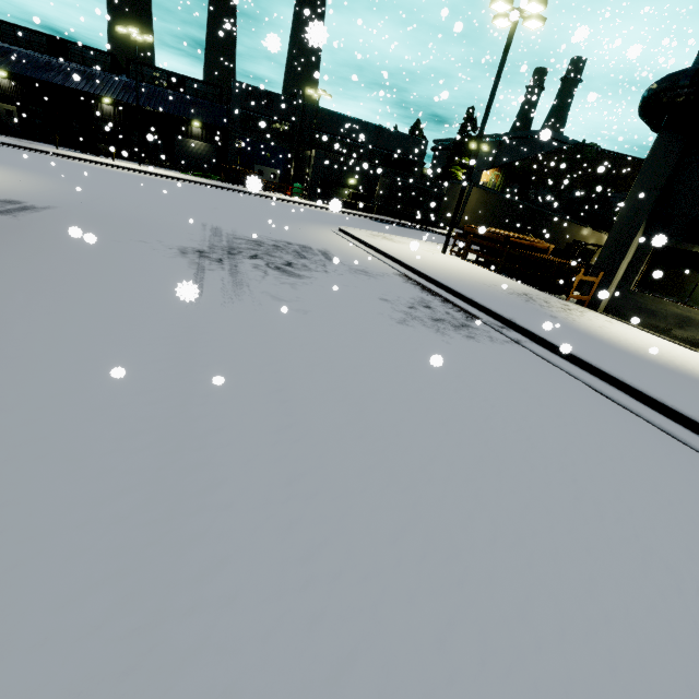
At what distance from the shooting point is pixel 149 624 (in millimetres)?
1801

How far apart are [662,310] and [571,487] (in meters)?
10.8

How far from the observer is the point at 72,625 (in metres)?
1.73

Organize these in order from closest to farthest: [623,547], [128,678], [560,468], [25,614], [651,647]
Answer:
[128,678]
[25,614]
[651,647]
[623,547]
[560,468]

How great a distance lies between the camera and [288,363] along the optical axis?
4.62 meters

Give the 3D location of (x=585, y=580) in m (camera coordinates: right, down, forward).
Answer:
(1.74, 1.70, 2.57)

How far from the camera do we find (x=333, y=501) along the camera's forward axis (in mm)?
2744

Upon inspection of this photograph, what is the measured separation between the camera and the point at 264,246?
11570mm

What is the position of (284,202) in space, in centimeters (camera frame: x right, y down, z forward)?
(-598, -1352, 3216)

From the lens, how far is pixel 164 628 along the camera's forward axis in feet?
5.90

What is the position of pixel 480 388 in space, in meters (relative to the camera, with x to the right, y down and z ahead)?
(1.91, 0.57, 5.12)

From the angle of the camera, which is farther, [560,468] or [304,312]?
[304,312]

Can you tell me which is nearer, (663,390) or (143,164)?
(663,390)

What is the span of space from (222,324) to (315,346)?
4.74 feet

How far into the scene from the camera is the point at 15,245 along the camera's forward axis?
262 inches

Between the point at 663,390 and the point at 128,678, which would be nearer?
the point at 128,678

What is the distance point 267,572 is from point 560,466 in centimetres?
325

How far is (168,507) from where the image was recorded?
7.91 feet

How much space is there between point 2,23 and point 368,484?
6203 cm

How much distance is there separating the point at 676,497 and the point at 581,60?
253ft

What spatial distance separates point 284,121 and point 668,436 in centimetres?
4685

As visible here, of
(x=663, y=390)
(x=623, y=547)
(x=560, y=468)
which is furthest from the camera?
(x=663, y=390)

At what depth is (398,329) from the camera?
6.75m
